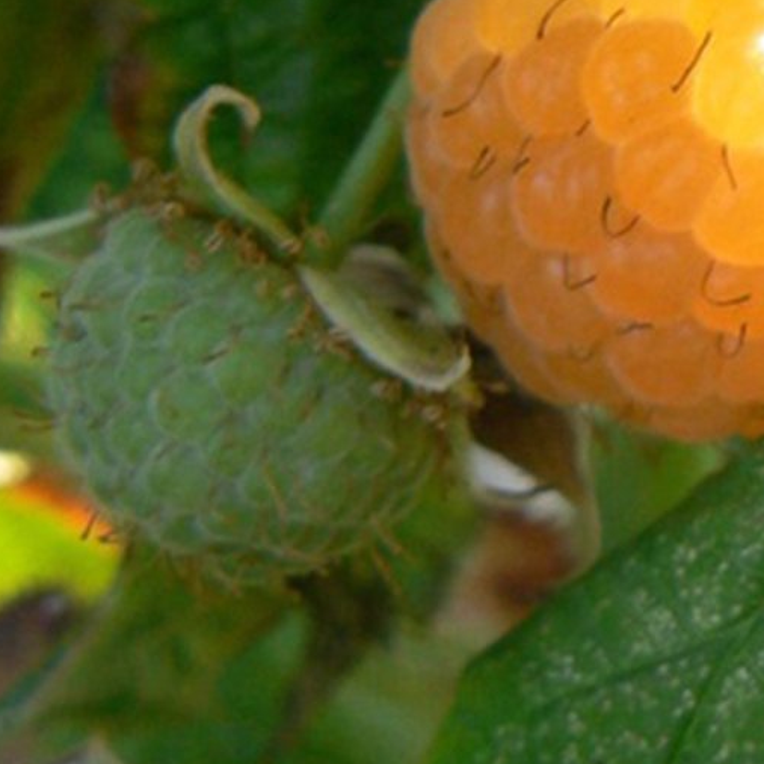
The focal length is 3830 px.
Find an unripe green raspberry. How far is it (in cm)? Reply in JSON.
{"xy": [227, 402], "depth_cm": 12.9}
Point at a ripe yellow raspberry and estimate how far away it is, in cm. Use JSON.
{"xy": [684, 162], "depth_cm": 12.2}
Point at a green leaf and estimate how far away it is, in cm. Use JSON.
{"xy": [733, 728], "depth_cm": 12.4}
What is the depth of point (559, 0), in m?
0.123
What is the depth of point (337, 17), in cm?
14.6
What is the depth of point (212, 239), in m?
0.131
